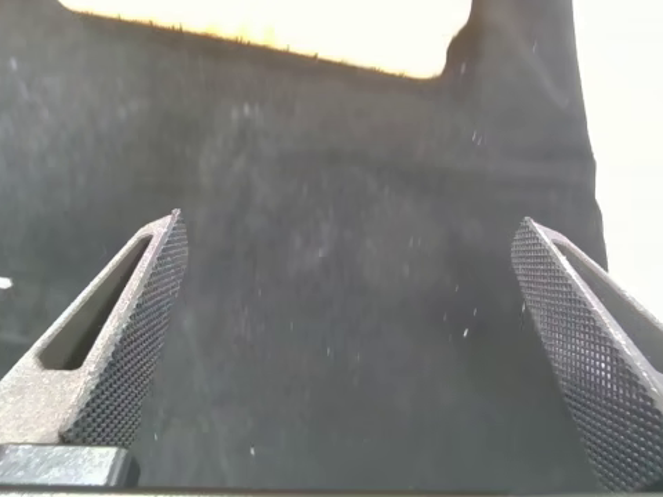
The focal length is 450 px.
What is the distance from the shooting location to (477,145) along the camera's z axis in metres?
0.429

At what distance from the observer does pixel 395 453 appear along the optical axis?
31.1cm

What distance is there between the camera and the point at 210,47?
43.4cm

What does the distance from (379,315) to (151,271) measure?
26.8cm

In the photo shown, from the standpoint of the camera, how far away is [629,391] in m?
0.085

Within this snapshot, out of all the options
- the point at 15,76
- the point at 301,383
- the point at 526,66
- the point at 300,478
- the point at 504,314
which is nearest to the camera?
the point at 300,478

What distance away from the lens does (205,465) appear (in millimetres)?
295

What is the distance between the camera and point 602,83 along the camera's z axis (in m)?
0.480

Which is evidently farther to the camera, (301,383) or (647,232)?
(647,232)

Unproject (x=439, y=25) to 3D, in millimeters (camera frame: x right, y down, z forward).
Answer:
(100, -206, 419)

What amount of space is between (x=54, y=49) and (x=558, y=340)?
48.3 cm

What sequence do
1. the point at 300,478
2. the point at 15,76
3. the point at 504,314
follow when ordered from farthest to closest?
the point at 15,76 → the point at 504,314 → the point at 300,478

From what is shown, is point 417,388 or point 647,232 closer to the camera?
point 417,388

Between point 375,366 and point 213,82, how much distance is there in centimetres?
29.6

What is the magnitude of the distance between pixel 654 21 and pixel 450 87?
0.282 meters

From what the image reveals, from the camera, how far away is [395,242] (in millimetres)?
381

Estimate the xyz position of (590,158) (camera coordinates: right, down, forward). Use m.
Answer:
(0.250, -0.087, 0.440)

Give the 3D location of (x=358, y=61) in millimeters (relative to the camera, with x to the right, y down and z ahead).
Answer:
(26, -185, 445)

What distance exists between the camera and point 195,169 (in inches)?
15.15

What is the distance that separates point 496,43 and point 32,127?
462 millimetres

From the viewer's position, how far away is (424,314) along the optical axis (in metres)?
0.358

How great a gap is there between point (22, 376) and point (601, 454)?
0.114 m

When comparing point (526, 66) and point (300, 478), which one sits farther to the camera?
point (526, 66)
